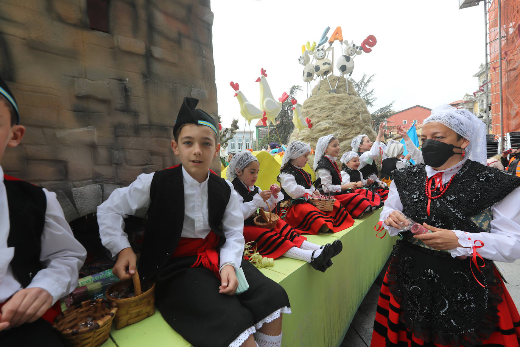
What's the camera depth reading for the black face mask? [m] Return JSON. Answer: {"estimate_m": 1.060}
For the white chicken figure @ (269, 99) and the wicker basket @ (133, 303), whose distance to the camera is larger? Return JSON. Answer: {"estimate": "white chicken figure"}
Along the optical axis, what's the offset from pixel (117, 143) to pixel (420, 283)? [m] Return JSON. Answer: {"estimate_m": -0.302}
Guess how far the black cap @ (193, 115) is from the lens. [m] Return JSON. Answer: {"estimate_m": 1.093}
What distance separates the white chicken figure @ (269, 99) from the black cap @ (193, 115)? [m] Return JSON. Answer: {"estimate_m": 3.125}
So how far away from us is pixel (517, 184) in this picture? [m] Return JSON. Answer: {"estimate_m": 0.931}
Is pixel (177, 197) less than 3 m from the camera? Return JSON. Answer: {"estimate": true}
